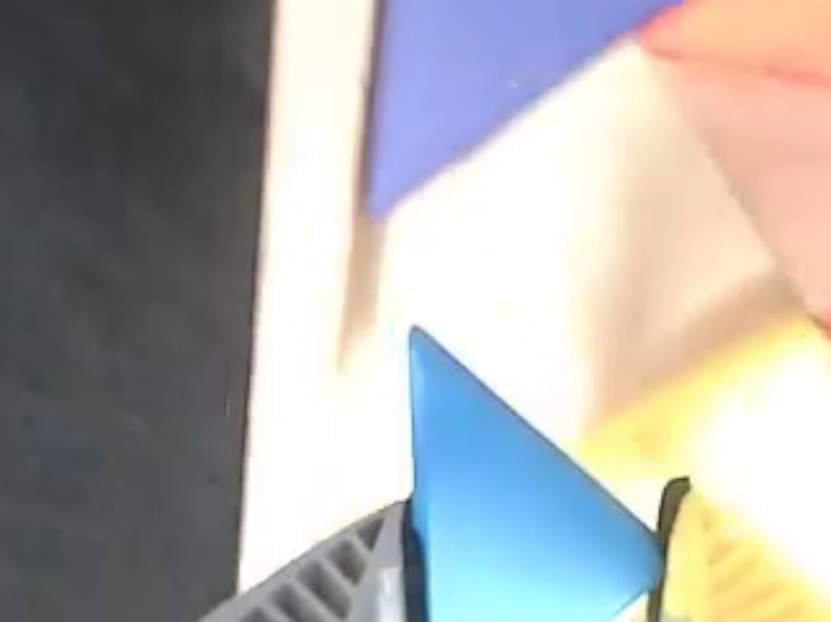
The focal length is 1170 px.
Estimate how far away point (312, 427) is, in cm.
14.6
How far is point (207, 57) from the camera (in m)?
0.131
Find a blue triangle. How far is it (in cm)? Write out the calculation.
Location: (531, 553)
Edges: (420, 551), (654, 540)
Span in the image = √((654 - 420)² + (551 - 540)²) = 234 px
Actual span ≈ 2.3 cm
Depth = focal length · actual span / span in the image = 1170 · 2.3 / 234 = 11.5 cm
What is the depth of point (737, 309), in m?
0.131
